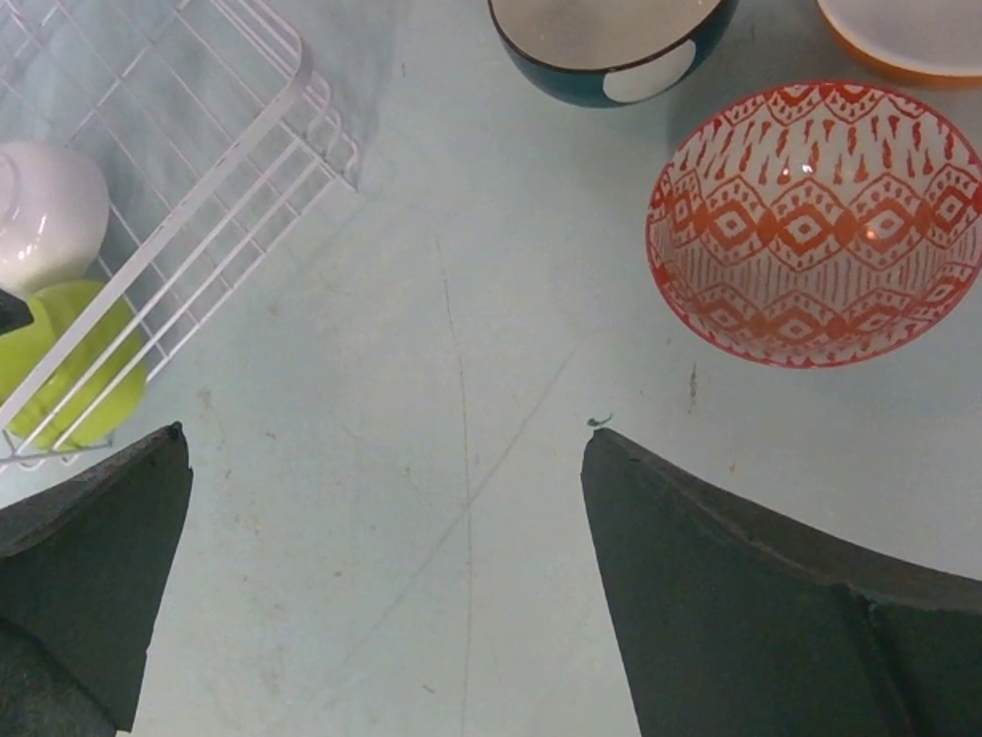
Question: Robot self-check: advance 10 centimetres in gripper direction; still short of the dark blue bowl at pixel x=627, y=83? Reply YES or NO.
Answer: YES

Question: Operator question: is the red-and-white patterned bowl at pixel x=821, y=224 to the gripper's left in this view? Reply YES or NO.
Answer: NO

Question: Determine whether the lime green bowl at pixel x=10, y=355 is within 20 centimetres of the end-effector fingertips. Reply YES or NO.
Answer: NO

Question: How far does the dark blue bowl at pixel x=627, y=83 sit to either side of the jaws (centimetres)?
Answer: right 10.9

Question: Would the gripper still be short of the red-and-white patterned bowl at pixel x=821, y=224 after advancing 20 centimetres in the direction it points? Reply YES or NO.
Answer: NO

